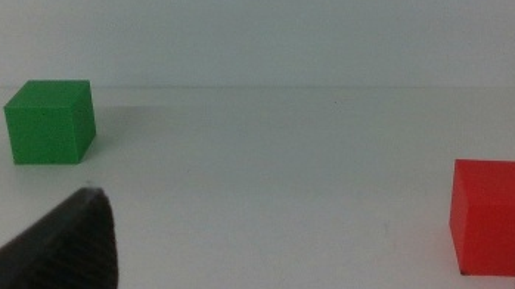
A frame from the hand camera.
Question: narrower than 30 millimetres, the green cube at (49, 120)?
Answer: no

Question: What distance separates the green cube at (49, 120) from the camera? (in mm)
Answer: 512

Question: How far does the camera sit from the red cube at (495, 217)? (in mm)
Answer: 385

